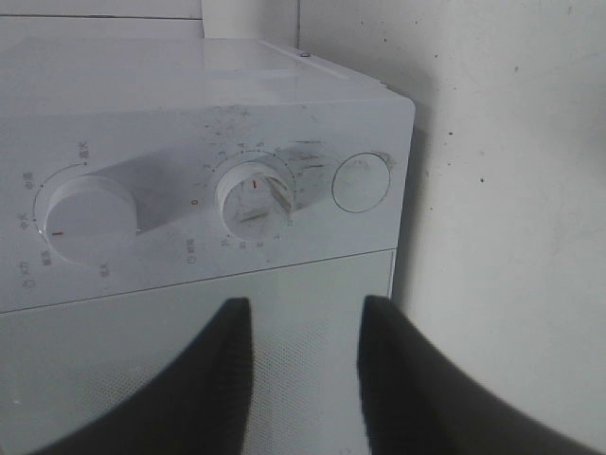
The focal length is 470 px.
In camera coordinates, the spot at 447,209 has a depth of 26.7 centimetres.
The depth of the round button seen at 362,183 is 26.7 centimetres.
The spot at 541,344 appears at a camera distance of 21.0 centimetres.
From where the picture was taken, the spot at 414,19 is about 28.3 centimetres away.
